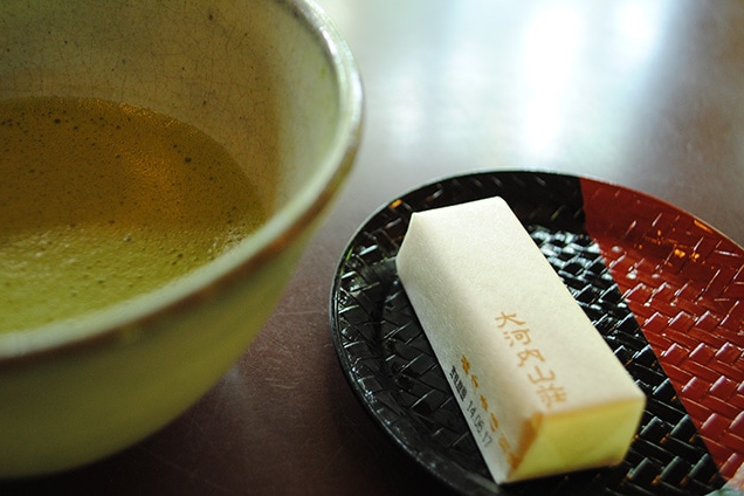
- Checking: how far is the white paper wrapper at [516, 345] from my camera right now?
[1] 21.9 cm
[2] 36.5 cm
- [1] 21.9 cm
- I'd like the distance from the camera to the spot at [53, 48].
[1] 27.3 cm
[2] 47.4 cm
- [1] 27.3 cm
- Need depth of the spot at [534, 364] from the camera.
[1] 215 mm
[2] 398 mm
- [1] 215 mm
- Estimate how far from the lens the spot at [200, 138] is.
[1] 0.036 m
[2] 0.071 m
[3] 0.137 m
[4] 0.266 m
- [4] 0.266 m
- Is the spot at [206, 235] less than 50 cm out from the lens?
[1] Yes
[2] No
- [1] Yes
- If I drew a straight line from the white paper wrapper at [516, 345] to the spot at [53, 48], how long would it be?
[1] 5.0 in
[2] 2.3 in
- [1] 5.0 in
